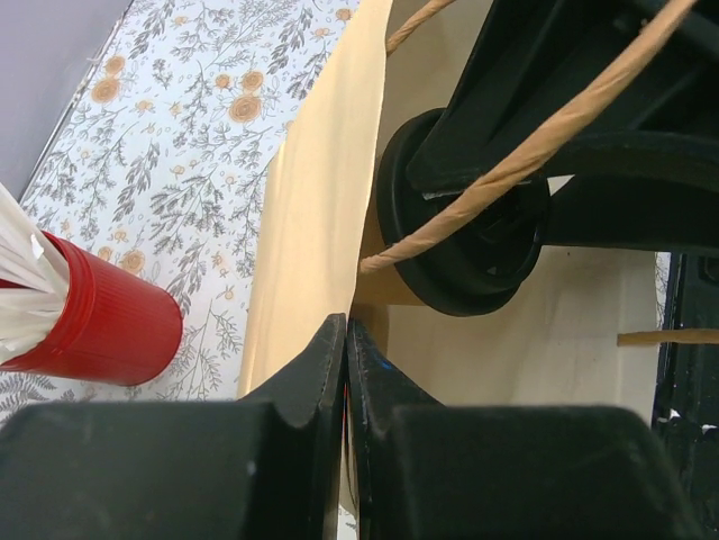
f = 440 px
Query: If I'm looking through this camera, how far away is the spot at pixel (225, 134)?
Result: about 51.8 centimeters
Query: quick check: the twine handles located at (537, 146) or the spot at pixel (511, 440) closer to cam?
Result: the spot at pixel (511, 440)
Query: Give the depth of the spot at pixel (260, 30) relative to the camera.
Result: about 56.0 centimeters
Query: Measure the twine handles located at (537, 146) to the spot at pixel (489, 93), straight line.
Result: about 3.5 centimeters
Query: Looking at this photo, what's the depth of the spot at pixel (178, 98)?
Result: about 54.6 centimeters
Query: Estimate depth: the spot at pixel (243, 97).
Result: about 53.1 centimeters
